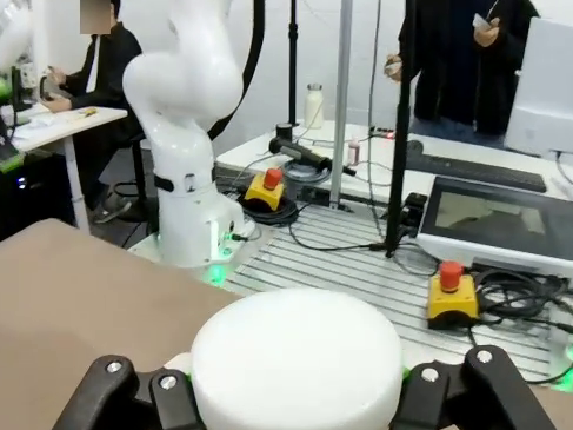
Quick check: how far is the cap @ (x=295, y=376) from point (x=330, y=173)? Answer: Around 1.01 m.
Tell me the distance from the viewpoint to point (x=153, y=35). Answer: 3.06 m from the camera.
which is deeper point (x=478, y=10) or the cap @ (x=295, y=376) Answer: Point (x=478, y=10) is the more distant one.
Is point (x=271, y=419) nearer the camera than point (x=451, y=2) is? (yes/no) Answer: yes
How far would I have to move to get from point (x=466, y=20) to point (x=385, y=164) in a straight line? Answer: About 0.71 m apart.
